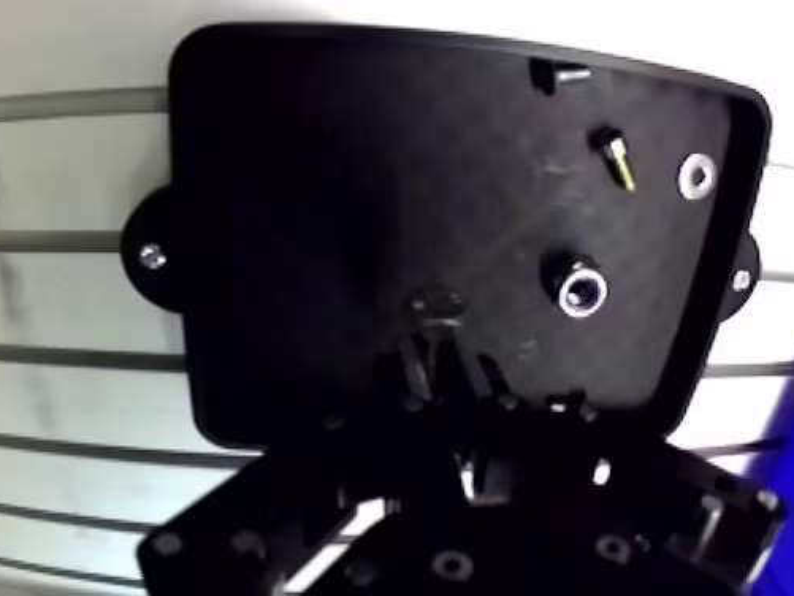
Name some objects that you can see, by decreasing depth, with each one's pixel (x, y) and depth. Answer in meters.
1. black plastic tray: [590, 214], 0.195 m
2. metal washer: [696, 164], 0.184 m
3. brass screw: [615, 149], 0.176 m
4. black bolt: [545, 75], 0.168 m

